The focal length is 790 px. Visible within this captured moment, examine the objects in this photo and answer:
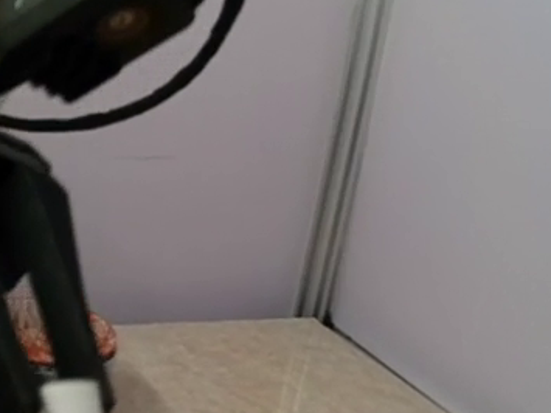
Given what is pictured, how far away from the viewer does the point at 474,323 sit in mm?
814

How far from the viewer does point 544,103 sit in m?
0.75

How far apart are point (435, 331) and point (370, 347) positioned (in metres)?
0.12

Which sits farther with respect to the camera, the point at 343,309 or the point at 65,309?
the point at 343,309

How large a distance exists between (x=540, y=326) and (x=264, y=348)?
0.962 ft

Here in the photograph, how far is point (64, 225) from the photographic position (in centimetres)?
22.6

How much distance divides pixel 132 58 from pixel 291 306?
2.738ft

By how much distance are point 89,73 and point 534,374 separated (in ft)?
2.10

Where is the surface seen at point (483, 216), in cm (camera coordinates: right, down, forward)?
(21.5, 1.0, 81.1)

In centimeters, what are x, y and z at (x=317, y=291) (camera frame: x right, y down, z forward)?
(5.4, 10.9, 102.1)

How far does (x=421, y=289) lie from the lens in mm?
885

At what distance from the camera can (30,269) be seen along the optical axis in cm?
21.4

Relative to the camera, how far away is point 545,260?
2.437 feet

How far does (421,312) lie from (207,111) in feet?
1.08

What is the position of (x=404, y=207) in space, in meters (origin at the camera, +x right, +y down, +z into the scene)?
(0.149, 0.001, 0.916)

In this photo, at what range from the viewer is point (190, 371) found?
30.07 inches

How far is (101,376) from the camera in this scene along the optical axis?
7.87 inches

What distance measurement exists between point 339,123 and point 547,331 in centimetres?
37.5

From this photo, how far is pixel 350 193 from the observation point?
992 mm

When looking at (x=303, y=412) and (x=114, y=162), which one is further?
(x=114, y=162)

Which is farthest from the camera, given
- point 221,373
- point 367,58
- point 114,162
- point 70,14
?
point 367,58

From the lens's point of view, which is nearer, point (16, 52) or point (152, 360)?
point (16, 52)

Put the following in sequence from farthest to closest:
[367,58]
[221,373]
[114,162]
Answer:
[367,58] → [114,162] → [221,373]
